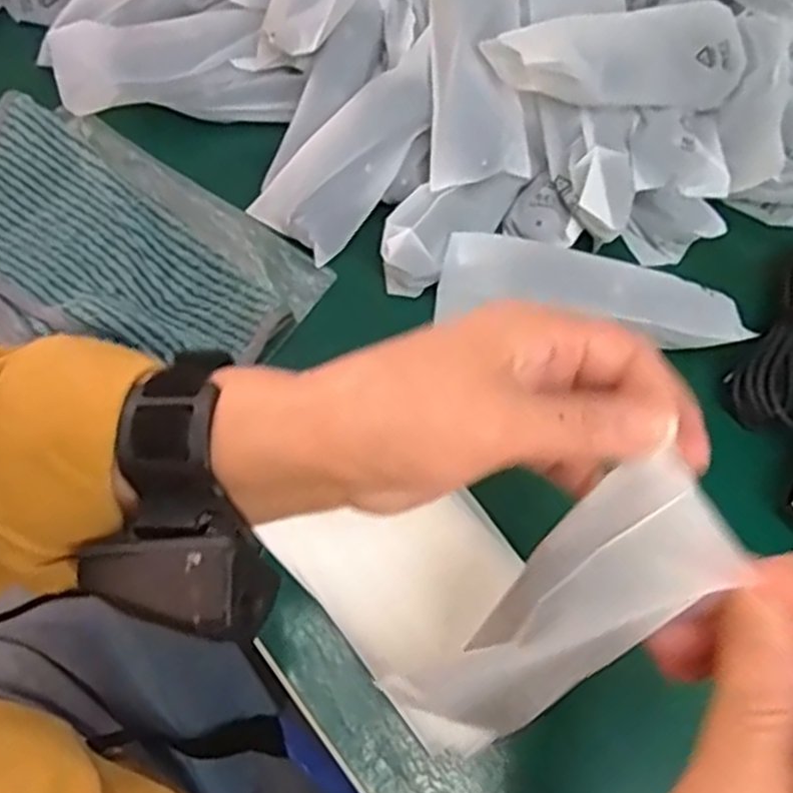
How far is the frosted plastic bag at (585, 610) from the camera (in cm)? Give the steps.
Opposite edges: (397, 703), (707, 496)
Real span ≈ 12.2 cm
Span in pixels = √((707 - 397)² + (703 - 496)²) = 373 px
Focal length ≈ 800 px
Distance = focal length × real span / span in pixels = 800 × 12.2 / 373 = 26.2 cm
